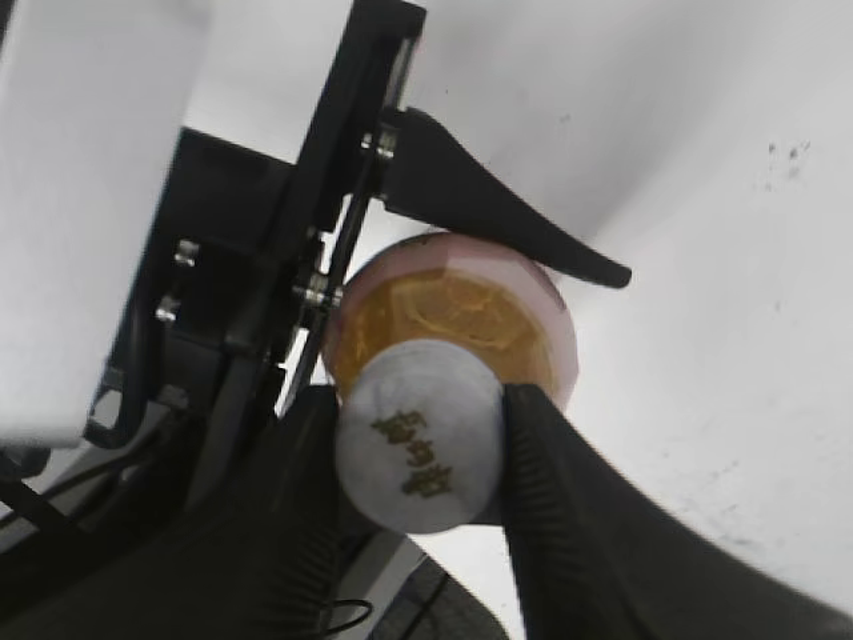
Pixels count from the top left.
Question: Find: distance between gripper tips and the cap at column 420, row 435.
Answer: Around 16 millimetres

